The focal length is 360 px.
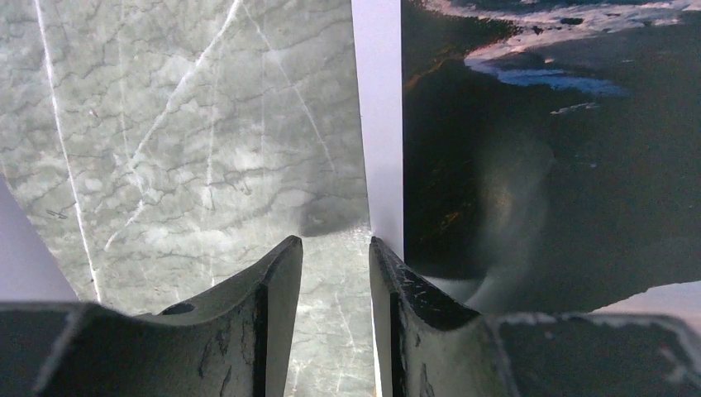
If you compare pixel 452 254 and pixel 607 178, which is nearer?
pixel 607 178

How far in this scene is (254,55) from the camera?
0.421 feet

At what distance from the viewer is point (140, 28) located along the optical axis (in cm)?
13.3

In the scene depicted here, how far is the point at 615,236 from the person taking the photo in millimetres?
122

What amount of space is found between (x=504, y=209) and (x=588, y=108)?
0.134 feet

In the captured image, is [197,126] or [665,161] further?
[197,126]

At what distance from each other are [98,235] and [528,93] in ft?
0.688

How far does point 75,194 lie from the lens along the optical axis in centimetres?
17.8

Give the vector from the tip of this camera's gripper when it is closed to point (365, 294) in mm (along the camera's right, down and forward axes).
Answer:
(14, 26, 16)

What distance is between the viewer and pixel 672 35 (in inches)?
3.74

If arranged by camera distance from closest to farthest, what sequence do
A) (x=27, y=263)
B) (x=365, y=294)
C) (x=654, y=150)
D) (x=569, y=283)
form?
(x=654, y=150), (x=569, y=283), (x=365, y=294), (x=27, y=263)

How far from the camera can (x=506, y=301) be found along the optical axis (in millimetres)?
144

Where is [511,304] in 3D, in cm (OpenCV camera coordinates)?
(6.6, 4.2, 14.4)

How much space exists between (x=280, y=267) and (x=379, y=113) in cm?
6.2

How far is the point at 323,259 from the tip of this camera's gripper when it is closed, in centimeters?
1.6

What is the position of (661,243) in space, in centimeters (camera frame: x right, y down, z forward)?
(10.6, 1.5, 12.0)

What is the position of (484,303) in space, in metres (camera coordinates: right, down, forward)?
(0.056, 0.043, 0.147)

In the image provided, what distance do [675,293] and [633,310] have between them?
0.014m

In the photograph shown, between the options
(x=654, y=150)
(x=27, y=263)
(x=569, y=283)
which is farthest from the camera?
(x=27, y=263)

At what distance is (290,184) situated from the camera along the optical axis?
0.488 feet

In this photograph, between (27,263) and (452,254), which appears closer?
(452,254)

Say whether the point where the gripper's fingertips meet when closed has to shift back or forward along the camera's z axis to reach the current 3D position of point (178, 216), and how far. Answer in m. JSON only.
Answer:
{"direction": "forward", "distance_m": 0.020}

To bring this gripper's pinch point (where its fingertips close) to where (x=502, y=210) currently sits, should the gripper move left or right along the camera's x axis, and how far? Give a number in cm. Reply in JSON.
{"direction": "right", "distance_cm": 6.1}

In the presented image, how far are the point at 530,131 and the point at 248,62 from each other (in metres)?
0.101

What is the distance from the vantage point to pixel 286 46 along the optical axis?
0.409 feet

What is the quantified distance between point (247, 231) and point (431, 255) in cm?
8.3

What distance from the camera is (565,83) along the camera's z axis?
4.17 inches
